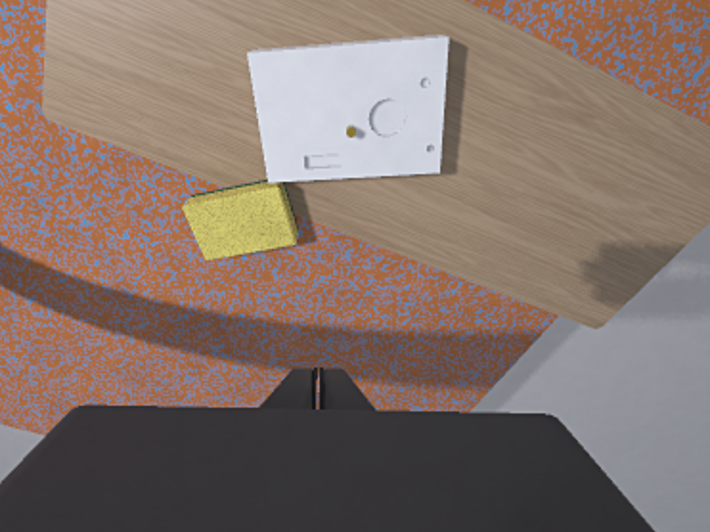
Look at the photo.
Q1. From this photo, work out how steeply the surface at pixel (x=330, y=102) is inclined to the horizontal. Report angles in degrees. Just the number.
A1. 0

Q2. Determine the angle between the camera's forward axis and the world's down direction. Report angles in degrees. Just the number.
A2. 34

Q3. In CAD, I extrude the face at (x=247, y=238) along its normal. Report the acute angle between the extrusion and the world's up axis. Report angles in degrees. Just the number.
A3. 0

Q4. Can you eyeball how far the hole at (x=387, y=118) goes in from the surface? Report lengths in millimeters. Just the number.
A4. 6

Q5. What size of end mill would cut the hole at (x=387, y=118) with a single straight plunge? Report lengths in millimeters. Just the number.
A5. 33

